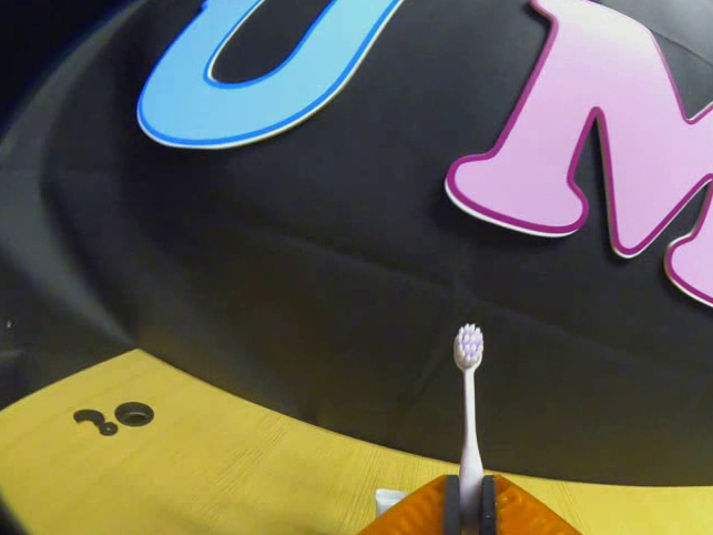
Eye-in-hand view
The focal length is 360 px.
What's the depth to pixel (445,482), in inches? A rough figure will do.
~4 inches

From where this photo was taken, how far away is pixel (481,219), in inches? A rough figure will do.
~11 inches

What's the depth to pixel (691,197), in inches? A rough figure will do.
~8 inches

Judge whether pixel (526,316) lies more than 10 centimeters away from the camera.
yes

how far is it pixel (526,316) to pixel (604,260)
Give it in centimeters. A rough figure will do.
~9 centimeters

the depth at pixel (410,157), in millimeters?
~275 millimeters

